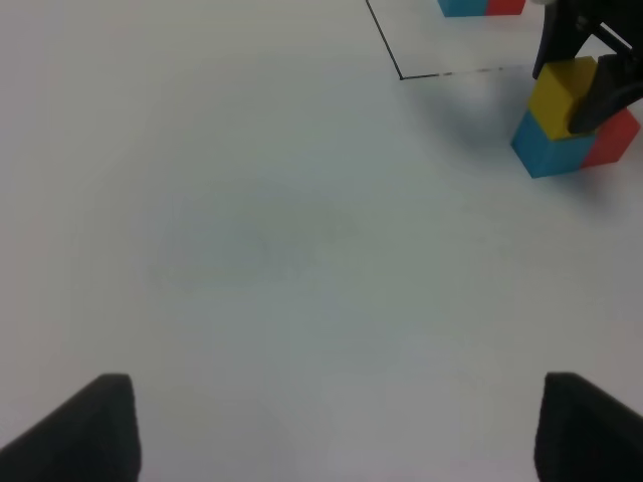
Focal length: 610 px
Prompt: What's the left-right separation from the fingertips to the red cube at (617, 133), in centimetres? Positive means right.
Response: 21.2

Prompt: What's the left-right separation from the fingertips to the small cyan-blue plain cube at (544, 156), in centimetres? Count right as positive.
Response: 15.8

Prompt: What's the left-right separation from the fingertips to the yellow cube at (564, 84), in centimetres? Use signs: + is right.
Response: 15.8

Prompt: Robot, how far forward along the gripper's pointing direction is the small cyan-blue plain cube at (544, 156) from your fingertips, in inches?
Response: 13.3

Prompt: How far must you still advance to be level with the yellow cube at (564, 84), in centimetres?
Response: 32.0

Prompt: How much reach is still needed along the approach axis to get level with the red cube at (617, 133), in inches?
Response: 13.6

